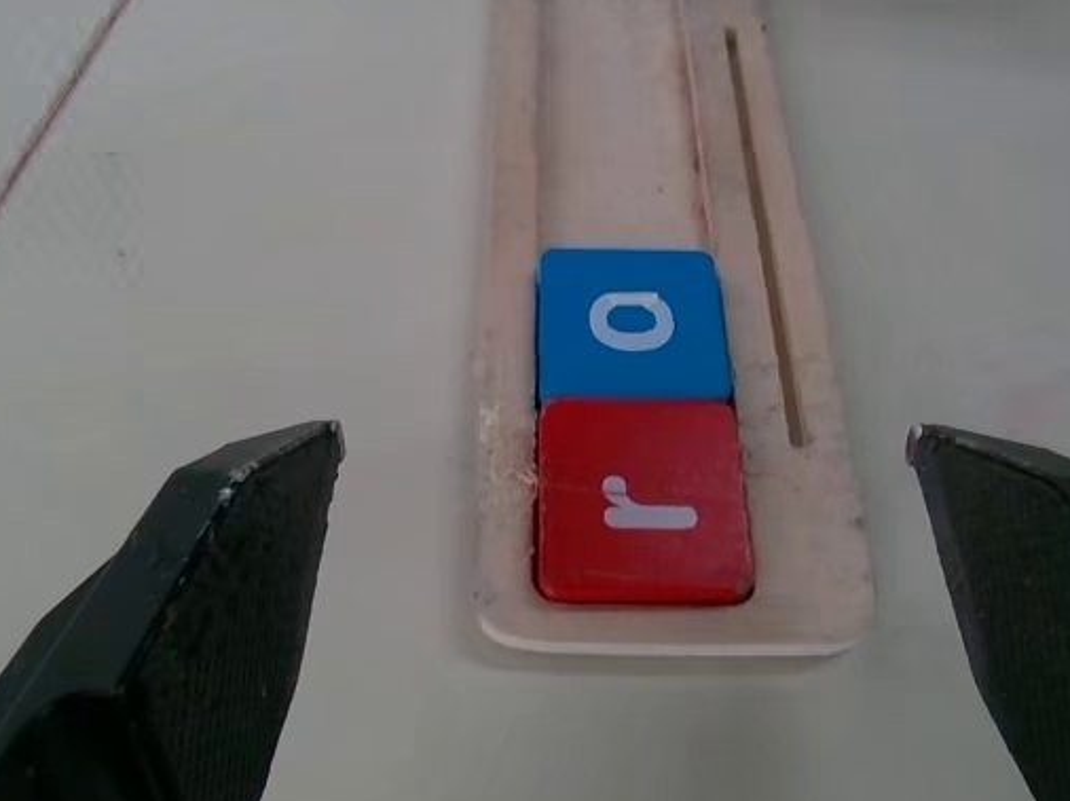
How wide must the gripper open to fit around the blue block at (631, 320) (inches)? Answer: 1.2 in
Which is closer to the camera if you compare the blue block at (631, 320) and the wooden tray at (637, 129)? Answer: the blue block
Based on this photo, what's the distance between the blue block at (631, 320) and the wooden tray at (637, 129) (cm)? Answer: 5.1 cm
